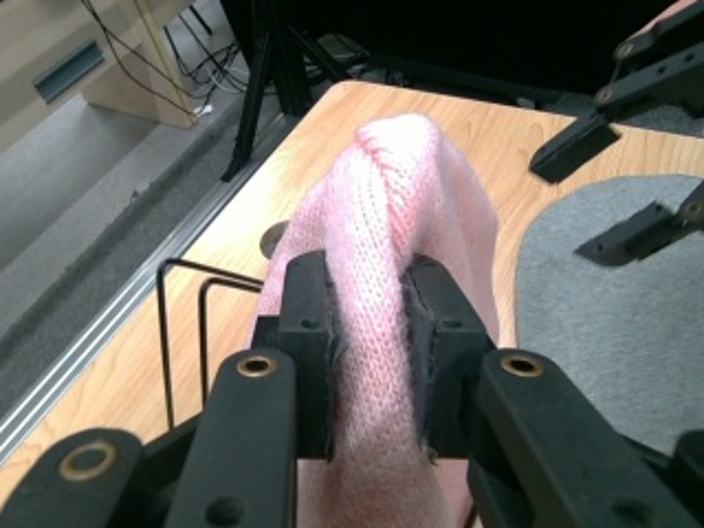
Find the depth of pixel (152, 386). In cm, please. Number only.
36.3

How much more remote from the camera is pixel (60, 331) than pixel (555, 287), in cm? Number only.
76.6

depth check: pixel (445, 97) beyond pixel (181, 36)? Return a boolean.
false

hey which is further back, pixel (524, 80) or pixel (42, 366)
pixel (524, 80)

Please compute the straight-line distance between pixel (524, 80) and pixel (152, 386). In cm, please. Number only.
133.0

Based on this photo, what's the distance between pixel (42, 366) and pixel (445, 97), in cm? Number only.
109.8

